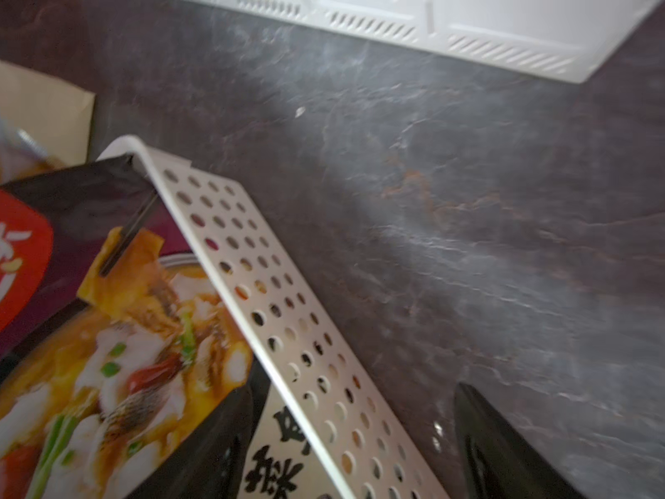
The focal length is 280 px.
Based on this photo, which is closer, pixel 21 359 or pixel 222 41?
pixel 21 359

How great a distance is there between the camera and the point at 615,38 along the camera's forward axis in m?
0.106

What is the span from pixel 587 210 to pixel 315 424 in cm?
17.3

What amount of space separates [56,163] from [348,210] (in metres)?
0.162

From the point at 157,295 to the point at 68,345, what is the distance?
0.033 m

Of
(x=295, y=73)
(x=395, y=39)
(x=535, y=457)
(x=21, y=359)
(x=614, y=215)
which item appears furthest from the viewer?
(x=295, y=73)

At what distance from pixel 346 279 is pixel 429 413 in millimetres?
98

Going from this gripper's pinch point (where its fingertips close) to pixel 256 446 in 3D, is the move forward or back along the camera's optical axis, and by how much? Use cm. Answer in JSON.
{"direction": "forward", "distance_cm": 3.5}

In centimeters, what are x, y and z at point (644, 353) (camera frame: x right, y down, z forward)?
(16.2, 5.1, 13.6)

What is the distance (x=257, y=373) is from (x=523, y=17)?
0.195 meters

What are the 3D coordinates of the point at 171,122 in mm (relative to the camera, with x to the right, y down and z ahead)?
(-142, -105, 255)

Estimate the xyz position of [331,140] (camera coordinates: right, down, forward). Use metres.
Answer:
(0.000, -0.072, 0.197)

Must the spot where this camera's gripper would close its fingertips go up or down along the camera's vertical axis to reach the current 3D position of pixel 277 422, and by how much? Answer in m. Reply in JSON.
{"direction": "down", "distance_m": 0.028}

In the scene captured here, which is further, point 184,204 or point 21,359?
point 184,204

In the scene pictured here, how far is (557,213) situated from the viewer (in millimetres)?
148

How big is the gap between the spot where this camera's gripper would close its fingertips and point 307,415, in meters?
0.041

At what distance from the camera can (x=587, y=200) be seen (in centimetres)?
14.2

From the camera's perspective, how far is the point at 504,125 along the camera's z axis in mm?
155

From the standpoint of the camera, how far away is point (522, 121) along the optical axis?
152mm

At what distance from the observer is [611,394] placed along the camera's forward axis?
143mm

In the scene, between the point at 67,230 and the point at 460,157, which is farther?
the point at 460,157

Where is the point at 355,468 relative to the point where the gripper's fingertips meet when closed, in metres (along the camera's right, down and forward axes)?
(0.005, 0.045, 0.034)

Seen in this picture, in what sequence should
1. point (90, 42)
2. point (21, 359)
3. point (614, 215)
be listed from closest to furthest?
point (21, 359)
point (614, 215)
point (90, 42)

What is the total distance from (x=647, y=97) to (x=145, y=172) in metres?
0.264

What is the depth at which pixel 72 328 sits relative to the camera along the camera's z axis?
11.6cm

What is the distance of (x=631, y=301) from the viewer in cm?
13.7

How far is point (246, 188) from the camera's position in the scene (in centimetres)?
22.6
